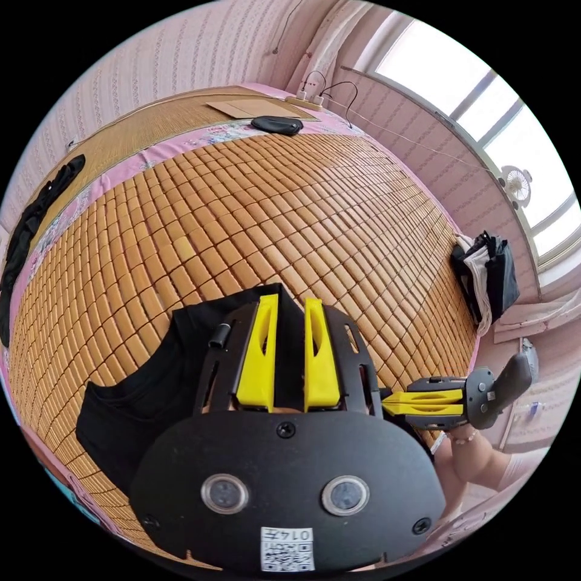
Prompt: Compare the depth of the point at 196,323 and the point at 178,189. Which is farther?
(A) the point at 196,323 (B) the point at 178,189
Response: (B) the point at 178,189

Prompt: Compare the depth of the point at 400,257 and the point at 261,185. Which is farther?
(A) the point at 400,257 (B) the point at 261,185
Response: (A) the point at 400,257

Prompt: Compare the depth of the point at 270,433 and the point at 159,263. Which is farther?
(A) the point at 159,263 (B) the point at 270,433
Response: (A) the point at 159,263

